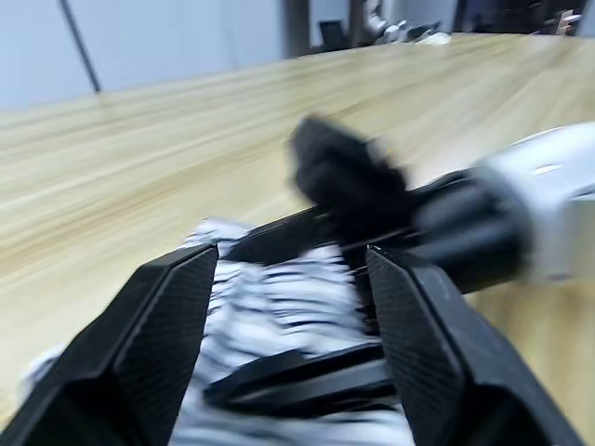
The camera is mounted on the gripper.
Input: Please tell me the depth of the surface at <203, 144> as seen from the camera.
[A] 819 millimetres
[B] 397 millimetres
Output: B
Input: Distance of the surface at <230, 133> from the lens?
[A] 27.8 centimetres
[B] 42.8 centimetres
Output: B
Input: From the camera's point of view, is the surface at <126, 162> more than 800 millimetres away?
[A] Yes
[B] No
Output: B
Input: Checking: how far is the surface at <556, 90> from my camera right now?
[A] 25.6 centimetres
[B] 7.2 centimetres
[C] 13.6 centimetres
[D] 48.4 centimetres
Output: D
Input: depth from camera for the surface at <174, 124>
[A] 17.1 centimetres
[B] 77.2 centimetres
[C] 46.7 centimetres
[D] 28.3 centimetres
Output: C
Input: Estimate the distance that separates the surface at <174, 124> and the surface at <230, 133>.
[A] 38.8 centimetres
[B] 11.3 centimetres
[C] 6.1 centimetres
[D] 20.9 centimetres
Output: B
